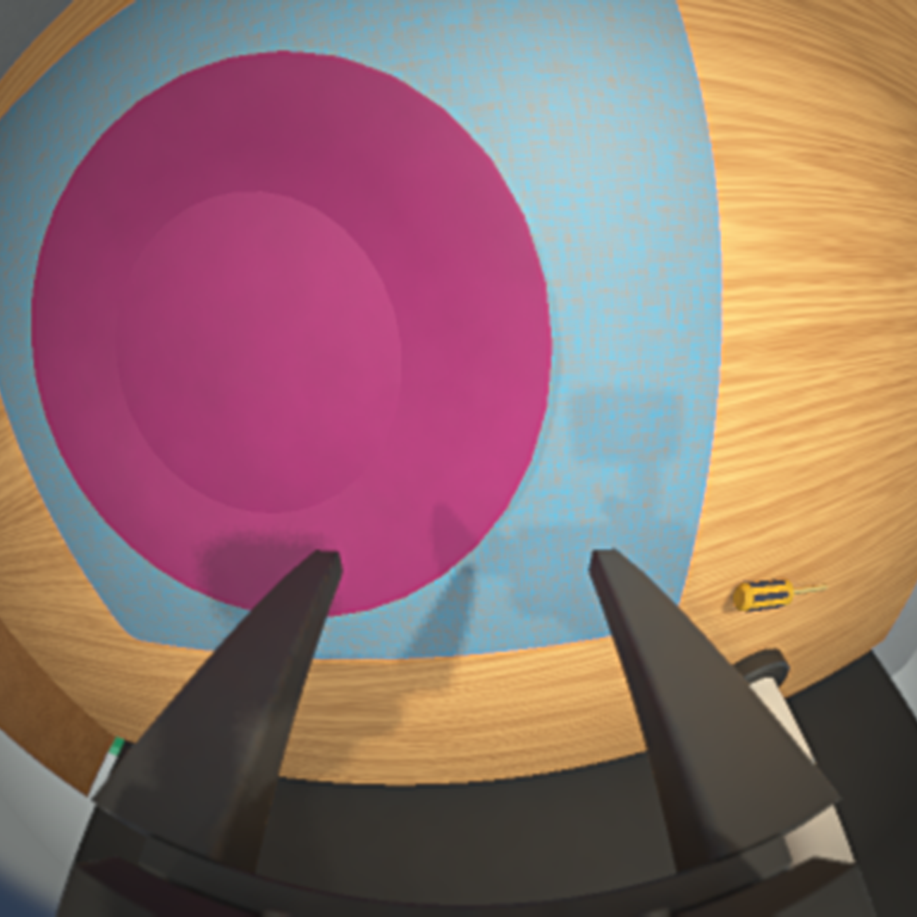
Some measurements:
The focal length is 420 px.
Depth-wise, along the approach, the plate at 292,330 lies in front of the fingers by 8 centimeters.
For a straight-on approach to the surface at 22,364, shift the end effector 29 centimeters left and 6 centimeters up.
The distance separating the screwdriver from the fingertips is 24 centimeters.
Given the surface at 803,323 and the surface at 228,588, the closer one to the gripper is the surface at 228,588.
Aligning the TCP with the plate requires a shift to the left.
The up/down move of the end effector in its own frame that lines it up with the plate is 5 centimeters up.
